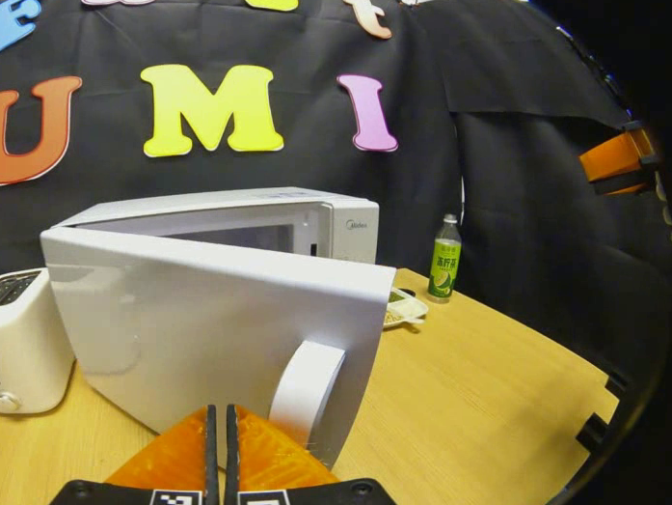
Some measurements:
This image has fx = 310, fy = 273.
Between the point at (454,344) and the point at (348,91), the one more in the foreground is the point at (454,344).
The camera depth at the point at (25,127) is 35 cm.
Measured in 3D, the distance from the point at (454,344) to the point at (25,127) is 98 cm.
Between the point at (62,110) and the point at (163,453), the one lying at greater depth is the point at (62,110).
Checking the point at (284,232) against the point at (22,346), the one with less depth is the point at (22,346).
Measured in 3D, the distance from the point at (22,346) to the point at (284,232) is 35 cm.
